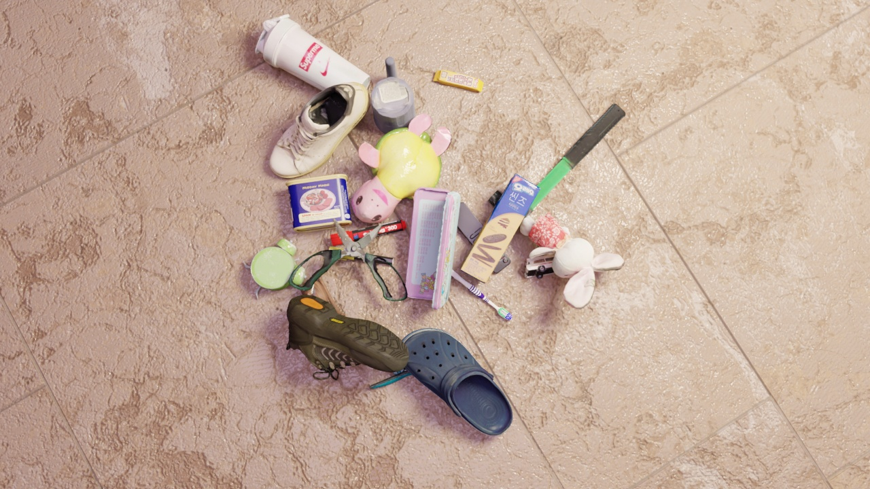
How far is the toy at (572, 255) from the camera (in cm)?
113.7
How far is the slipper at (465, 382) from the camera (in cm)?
112.5
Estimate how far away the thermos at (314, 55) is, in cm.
120.4
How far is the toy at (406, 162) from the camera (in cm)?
118.0
